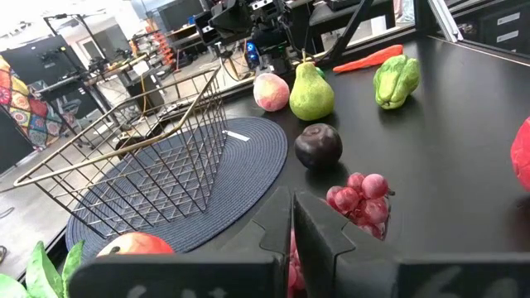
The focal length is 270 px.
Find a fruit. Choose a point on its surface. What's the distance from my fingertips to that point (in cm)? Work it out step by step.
Where the fingertips would meet: pixel (292, 198), depth ≈ 11.0 cm
Fruit: pixel (319, 143), depth ≈ 29.5 cm
Forward = object depth - fingertip depth = 29.5 - 11.0 = 18.5 cm
Right of the fingertips ≈ 4.7 cm
Down from the fingertips ≈ -2.8 cm
Distance = √(forward² + right² + down²) = √(18.5² + 4.7² + (-2.8)²) = 19.3 cm
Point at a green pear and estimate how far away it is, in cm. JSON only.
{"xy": [311, 99], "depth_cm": 39.3}
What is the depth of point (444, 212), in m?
0.205
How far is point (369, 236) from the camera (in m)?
0.066
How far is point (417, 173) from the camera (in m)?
0.243
